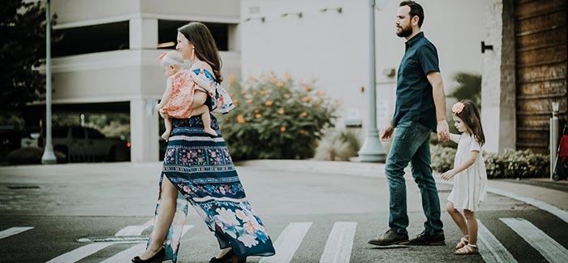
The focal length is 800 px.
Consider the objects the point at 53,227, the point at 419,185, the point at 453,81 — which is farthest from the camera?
the point at 453,81

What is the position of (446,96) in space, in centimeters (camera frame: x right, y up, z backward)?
(441, 96, -2180)

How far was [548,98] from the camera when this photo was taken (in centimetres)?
1636

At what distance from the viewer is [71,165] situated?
84.7 ft

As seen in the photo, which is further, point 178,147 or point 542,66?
point 542,66

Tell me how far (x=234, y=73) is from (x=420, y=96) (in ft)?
83.2

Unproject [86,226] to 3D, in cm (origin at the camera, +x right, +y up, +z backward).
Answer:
(-220, -106, -897)

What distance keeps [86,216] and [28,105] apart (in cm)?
2686

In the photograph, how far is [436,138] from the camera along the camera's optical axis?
2059cm

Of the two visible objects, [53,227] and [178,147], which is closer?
[178,147]

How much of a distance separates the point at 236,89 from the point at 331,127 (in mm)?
3017

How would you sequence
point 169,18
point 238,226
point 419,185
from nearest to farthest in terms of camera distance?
point 238,226, point 419,185, point 169,18

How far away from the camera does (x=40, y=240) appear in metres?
7.81

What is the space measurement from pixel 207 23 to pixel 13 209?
22.0 metres

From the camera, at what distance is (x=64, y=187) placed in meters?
15.1

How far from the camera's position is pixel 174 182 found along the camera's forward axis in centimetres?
598

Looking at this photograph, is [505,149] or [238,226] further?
[505,149]

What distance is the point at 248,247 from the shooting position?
19.3ft

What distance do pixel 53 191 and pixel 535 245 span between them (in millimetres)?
9779

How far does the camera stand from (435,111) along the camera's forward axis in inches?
273

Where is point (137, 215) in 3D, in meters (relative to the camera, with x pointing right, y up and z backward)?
(-1.86, -1.07, -10.21)

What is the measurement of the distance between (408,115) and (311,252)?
4.70ft

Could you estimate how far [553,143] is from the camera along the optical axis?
44.9ft
